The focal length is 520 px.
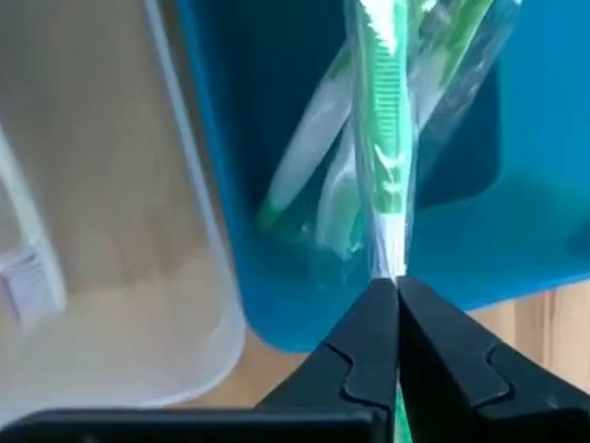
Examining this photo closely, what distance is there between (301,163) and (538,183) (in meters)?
0.093

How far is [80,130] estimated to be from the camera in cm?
17.6

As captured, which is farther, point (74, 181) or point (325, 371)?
point (74, 181)

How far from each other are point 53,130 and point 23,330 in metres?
0.068

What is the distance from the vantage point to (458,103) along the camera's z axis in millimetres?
170

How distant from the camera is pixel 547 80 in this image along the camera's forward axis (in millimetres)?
174

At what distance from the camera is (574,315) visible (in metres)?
0.245

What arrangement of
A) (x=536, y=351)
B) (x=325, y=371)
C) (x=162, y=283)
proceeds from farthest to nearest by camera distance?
(x=536, y=351) > (x=162, y=283) > (x=325, y=371)

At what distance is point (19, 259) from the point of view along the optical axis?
169 mm

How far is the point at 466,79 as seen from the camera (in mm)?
162

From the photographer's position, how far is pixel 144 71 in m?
0.173

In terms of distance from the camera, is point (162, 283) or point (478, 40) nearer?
point (478, 40)

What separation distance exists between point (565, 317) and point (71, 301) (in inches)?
8.61

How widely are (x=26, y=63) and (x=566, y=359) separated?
0.266 meters

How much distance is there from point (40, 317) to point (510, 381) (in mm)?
161

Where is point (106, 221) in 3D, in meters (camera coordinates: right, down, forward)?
(-0.064, 0.000, 0.186)

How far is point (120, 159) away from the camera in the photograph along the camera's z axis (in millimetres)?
181

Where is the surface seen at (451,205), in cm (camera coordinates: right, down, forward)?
(6.5, -0.7, 20.8)

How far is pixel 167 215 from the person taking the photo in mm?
189

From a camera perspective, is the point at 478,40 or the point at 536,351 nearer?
the point at 478,40

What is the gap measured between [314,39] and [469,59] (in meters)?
0.055

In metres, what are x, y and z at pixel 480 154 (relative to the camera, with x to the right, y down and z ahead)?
(0.077, -0.028, 0.206)

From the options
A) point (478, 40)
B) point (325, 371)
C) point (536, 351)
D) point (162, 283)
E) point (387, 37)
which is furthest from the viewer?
point (536, 351)
